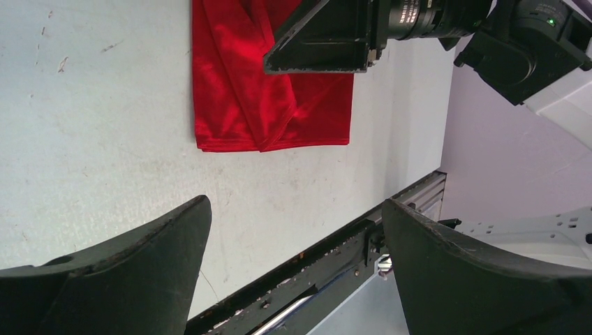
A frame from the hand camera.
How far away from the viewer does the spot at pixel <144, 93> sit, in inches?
9.2 in
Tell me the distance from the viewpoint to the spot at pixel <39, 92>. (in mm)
189 mm
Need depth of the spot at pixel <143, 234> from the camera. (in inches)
3.8 in
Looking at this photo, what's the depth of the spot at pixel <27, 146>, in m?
0.190 m
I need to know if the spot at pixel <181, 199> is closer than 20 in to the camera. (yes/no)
yes
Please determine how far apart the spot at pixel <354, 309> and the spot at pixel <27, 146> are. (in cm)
55.8 cm
